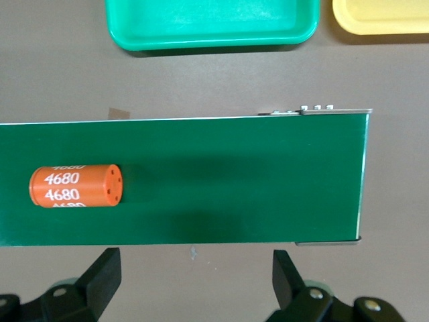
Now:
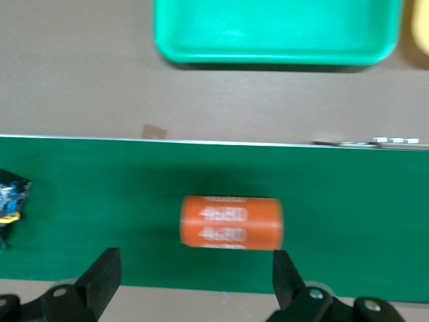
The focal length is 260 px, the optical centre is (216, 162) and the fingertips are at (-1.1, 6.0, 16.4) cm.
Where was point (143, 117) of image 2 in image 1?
[108, 101]
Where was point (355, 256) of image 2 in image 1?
[292, 208]
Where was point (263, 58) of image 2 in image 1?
[205, 42]
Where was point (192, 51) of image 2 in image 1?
[144, 39]
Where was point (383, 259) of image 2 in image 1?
[314, 208]
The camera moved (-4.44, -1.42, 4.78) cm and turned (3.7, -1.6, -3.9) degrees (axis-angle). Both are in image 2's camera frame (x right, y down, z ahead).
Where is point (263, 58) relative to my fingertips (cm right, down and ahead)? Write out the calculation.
Match in image 1: (205, 42)
Lens distortion: small
With the camera's turn undone = (205, 42) rotated by (-3.7, 1.6, 3.9) degrees = (220, 62)
Shift in x = 220 - 263 = -43 px
Pixels from centre = 220 - 216 = 4 px
Depth = (focal length · move right - pixels from centre · move ahead) / shift = (260 · (-4.44) - 4 · 4.78) / (-43) = (-1154.4 - 19.12) / (-43) = -1173.52 / (-43) = 27.3 cm
Right of the camera = (x - centre x) · depth / focal length = (263 - 216) · 27.3 / 260 = 4.9 cm
Down from the camera = (y - centre y) · depth / focal length = (58 - 162) · 27.3 / 260 = -10.9 cm
Offset = (right, down, depth) - fingertips = (4.9, -10.9, 27.3) - (-1.1, 6.0, 16.4) = (6.0, -16.9, 10.9) cm
Between the fingers? no
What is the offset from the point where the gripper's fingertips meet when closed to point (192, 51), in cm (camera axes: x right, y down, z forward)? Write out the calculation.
Match in image 1: (144, 39)
Lens distortion: small
With the camera's turn undone = (144, 39) rotated by (-3.7, 1.6, 3.9) degrees = (161, 56)
Shift in x = 161 - 192 = -31 px
Pixels from centre = 161 - 216 = -55 px
Depth = (focal length · move right - pixels from centre · move ahead) / shift = (260 · (-4.44) - (-55) · 4.78) / (-31) = (-1154.4 - (-262.9)) / (-31) = -891.5 / (-31) = 28.8 cm
Right of the camera = (x - centre x) · depth / focal length = (192 - 216) · 28.8 / 260 = -2.7 cm
Down from the camera = (y - centre y) · depth / focal length = (51 - 162) · 28.8 / 260 = -12.3 cm
Offset = (right, down, depth) - fingertips = (-2.7, -12.3, 28.8) - (-1.1, 6.0, 16.4) = (-1.6, -18.3, 12.4) cm
Between the fingers? no
